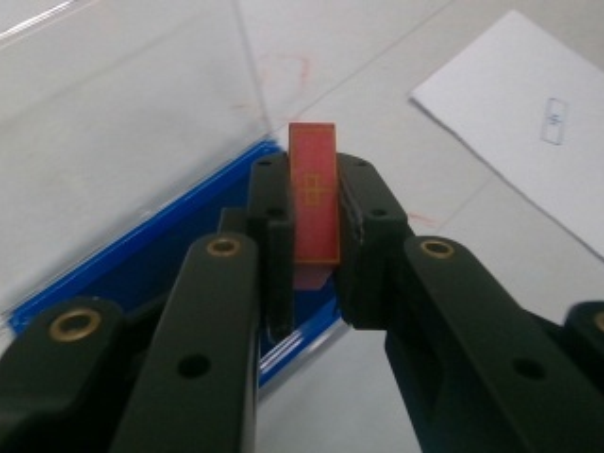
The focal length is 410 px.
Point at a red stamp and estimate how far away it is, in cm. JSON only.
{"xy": [314, 193], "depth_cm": 10.5}
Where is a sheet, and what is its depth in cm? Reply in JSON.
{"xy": [555, 121], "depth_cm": 22.2}
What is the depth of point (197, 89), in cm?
21.7
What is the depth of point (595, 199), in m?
0.206
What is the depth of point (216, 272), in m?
0.073
